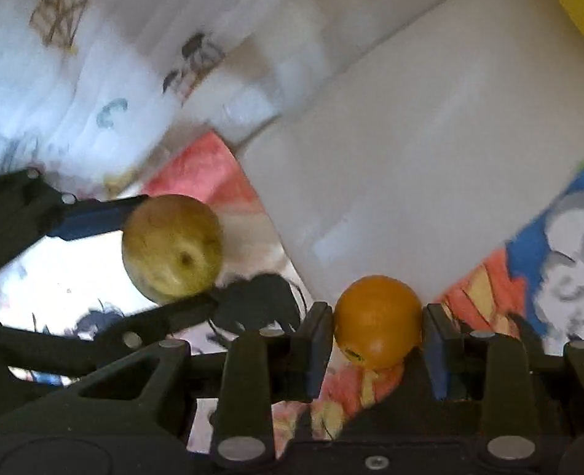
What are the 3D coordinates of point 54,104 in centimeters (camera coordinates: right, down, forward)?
(-10.6, -5.4, 17.5)

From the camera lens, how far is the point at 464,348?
9.9 cm

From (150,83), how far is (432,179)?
0.137 metres

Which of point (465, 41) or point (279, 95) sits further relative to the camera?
point (279, 95)

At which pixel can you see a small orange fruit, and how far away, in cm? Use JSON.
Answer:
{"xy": [378, 322], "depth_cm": 13.7}

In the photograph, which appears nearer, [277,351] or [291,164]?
[277,351]

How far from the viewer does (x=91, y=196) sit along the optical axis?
229 mm

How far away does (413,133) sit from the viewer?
0.213 meters

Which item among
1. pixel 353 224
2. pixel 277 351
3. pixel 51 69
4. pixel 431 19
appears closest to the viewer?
pixel 277 351

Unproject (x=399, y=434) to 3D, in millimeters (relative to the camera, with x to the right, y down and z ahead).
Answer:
(38, 76, 161)

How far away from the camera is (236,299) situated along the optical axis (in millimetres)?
229

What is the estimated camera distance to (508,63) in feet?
0.652

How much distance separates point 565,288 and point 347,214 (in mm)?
104

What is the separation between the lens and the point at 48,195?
0.204 metres

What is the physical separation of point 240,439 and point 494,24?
0.238 meters

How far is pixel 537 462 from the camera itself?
0.050 metres

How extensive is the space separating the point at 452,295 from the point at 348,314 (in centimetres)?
5.5

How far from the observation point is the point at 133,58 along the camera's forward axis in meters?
0.187
